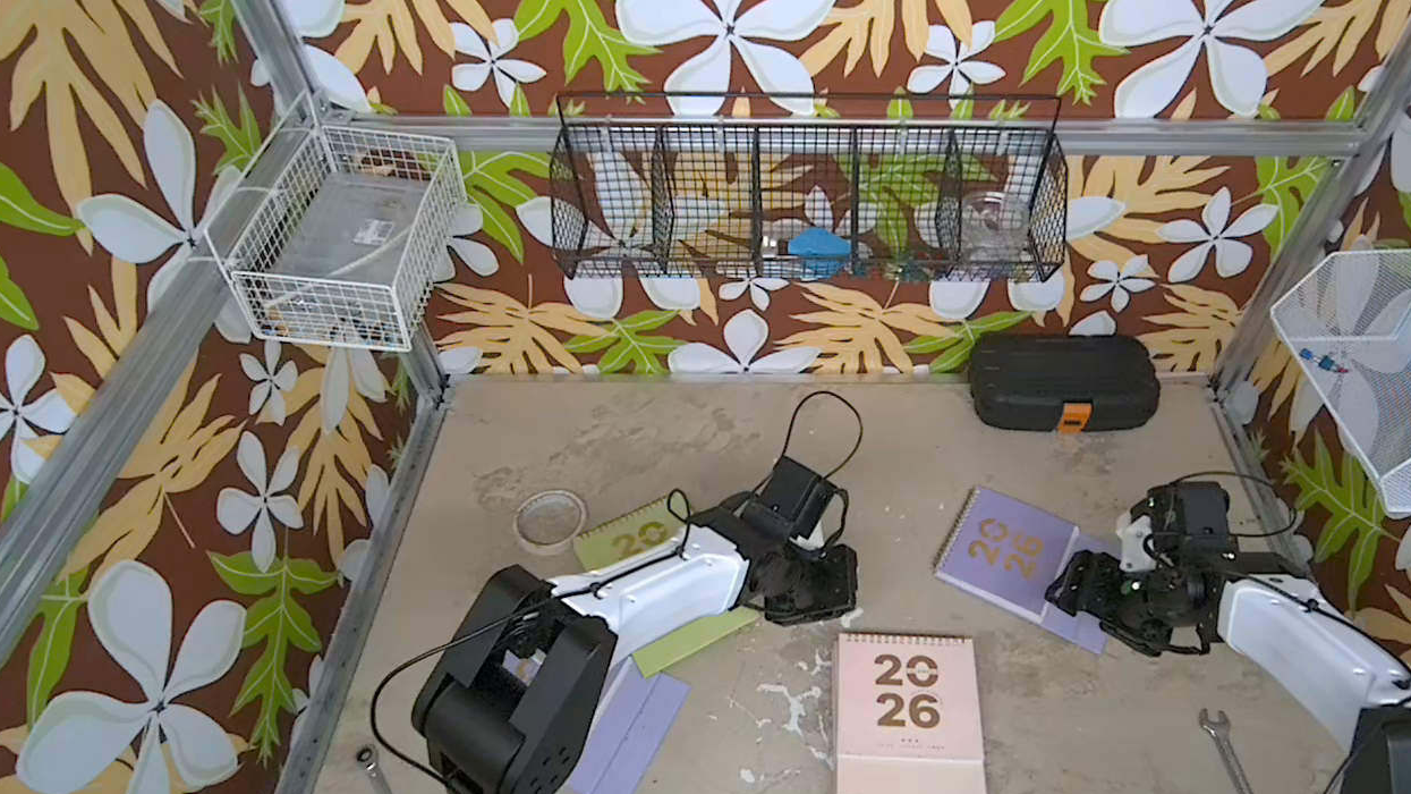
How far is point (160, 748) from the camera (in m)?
0.724
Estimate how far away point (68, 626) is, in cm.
63.0
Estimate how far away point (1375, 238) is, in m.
0.962
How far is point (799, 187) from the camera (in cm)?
99.3
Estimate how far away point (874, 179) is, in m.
0.979
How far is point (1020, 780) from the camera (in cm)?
87.1
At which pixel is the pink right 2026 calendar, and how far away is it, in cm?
(908, 744), 85.8 cm
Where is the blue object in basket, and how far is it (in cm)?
(821, 251), 96.2 cm
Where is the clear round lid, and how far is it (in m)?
(547, 518), 1.084 m
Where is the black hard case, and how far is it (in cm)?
(1017, 382), 115.2 cm
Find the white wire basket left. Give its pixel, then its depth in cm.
(345, 237), 87.1 cm
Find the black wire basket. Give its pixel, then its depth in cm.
(689, 187), 99.8 cm
